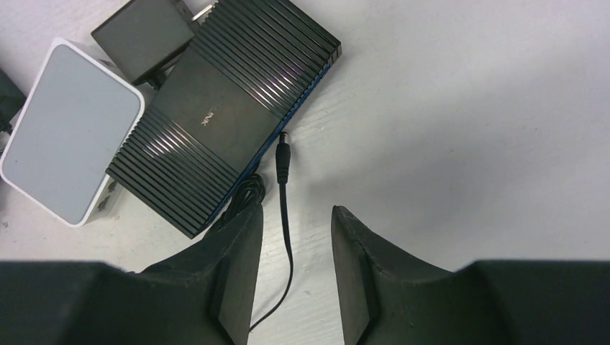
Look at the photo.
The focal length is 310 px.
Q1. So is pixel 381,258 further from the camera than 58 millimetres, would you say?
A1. yes

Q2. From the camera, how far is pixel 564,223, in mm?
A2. Approximately 183 millimetres.

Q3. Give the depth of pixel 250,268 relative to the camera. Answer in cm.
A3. Maybe 11.2 centimetres.

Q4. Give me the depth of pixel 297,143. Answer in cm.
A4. Roughly 19.6 centimetres.

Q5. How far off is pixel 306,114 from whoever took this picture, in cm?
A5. It's 19.3 centimetres away.

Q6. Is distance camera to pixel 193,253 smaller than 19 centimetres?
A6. yes

